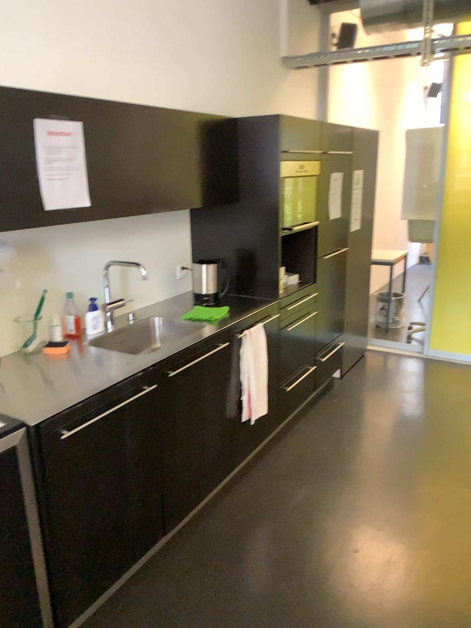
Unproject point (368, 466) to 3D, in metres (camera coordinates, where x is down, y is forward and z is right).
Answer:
(0.88, 2.88, 0.74)

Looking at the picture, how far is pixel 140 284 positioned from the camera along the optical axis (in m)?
2.86

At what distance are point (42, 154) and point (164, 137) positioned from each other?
69 centimetres

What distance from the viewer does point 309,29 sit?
4.29 meters

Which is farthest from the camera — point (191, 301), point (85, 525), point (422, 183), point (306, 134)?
point (422, 183)

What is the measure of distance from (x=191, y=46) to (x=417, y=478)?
269cm

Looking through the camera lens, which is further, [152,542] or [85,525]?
[152,542]

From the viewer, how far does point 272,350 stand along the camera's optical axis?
3049mm

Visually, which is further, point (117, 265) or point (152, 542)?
point (117, 265)

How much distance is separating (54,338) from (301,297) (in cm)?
161

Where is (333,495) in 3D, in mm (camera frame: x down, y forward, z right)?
(951, 2627, 500)

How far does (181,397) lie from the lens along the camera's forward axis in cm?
223

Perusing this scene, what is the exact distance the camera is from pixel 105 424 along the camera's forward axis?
1.80 meters

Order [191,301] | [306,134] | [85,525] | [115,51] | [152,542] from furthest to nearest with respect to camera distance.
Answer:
1. [306,134]
2. [191,301]
3. [115,51]
4. [152,542]
5. [85,525]

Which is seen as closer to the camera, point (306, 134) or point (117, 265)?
point (117, 265)

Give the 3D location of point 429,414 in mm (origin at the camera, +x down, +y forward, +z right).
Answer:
(718, 3477, 1302)

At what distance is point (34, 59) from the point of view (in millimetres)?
2084

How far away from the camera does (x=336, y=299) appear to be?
3924mm

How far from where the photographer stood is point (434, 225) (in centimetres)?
421

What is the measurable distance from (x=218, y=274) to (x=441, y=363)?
242cm

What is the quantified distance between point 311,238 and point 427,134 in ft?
5.92

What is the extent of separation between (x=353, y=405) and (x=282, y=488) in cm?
113

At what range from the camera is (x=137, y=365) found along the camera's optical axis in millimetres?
1999
